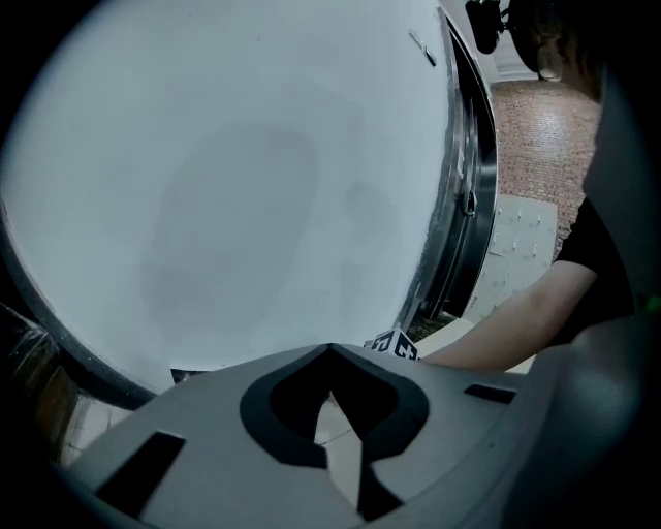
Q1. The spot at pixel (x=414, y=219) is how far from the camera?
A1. around 15.4 inches

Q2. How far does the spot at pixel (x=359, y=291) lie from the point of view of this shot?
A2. around 13.8 inches

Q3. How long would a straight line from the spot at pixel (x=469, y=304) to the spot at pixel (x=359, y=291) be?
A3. around 72.5 inches

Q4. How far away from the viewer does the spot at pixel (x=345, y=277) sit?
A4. around 12.5 inches

